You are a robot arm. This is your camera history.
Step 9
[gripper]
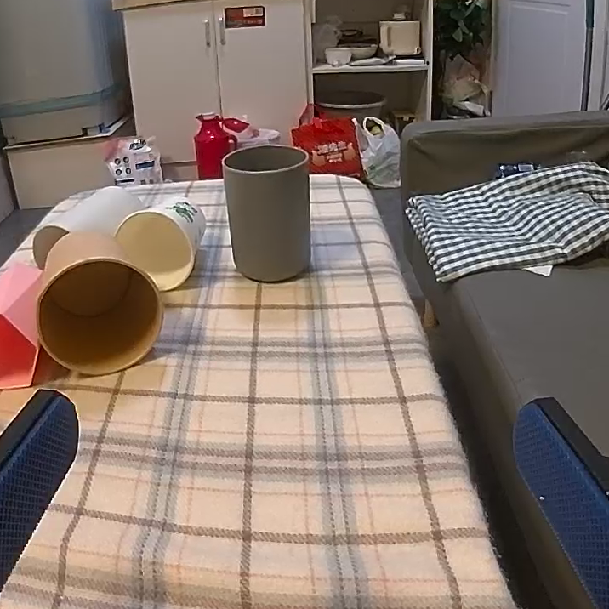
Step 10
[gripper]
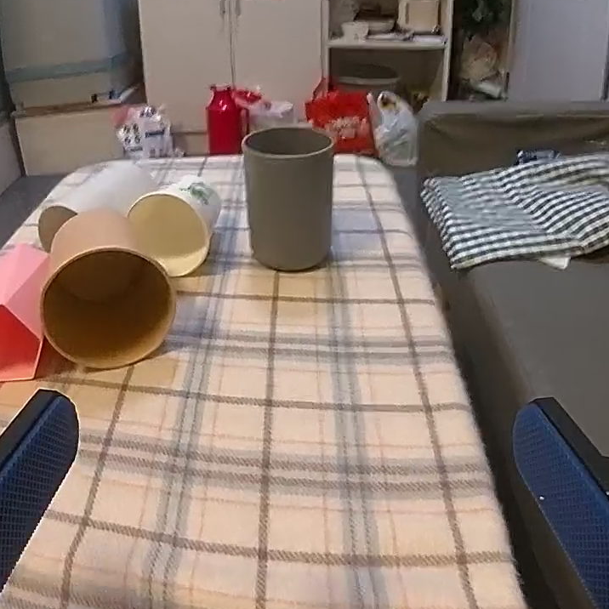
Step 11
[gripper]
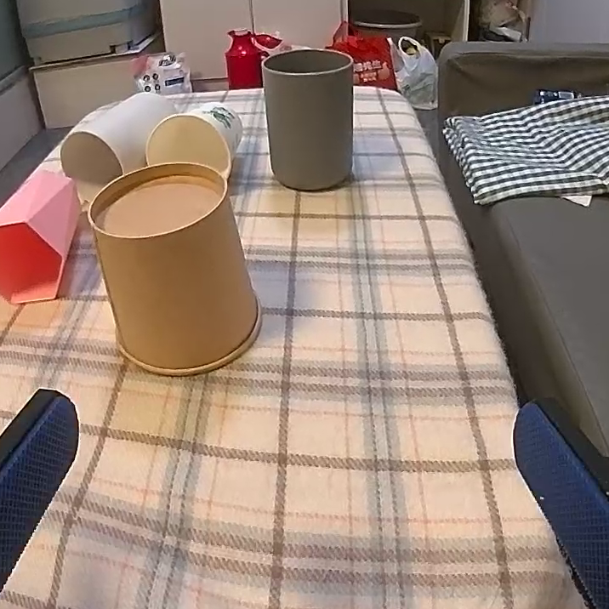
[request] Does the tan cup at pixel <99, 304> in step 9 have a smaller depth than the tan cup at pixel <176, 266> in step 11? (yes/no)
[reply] no
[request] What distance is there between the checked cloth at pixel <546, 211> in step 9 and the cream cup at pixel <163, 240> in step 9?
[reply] about 74.0 cm
